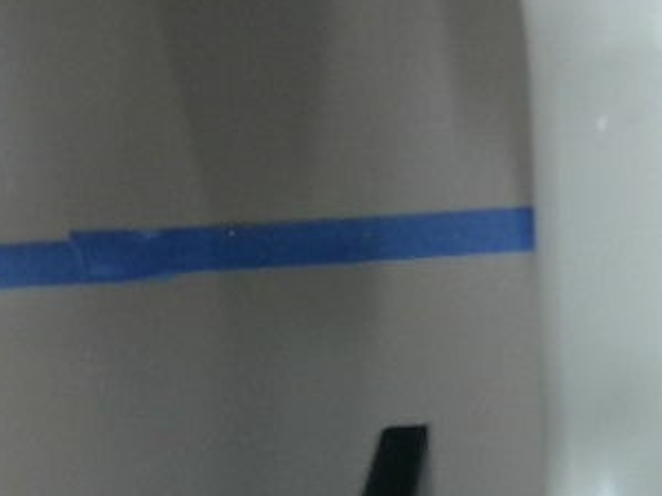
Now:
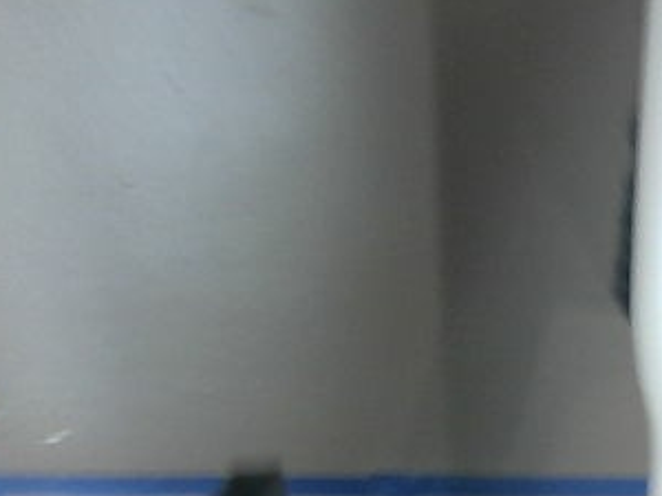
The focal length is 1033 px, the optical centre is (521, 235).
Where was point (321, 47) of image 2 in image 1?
out of view
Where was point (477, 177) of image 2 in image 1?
out of view
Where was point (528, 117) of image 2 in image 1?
out of view
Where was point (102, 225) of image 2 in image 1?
out of view
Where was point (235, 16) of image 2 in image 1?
out of view
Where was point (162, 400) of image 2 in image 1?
out of view
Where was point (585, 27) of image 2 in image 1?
out of view
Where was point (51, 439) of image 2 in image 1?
out of view
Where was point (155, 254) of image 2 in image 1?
out of view
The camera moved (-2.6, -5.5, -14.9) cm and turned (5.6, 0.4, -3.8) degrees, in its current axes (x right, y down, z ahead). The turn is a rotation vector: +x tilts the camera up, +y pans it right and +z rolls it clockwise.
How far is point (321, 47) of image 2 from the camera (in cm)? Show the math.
Same point in image 1: out of view, so can't triangulate
Depth by eye: about 29.3 cm
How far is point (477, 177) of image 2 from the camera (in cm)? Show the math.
Same point in image 1: out of view, so can't triangulate
Depth by eye: about 31.0 cm
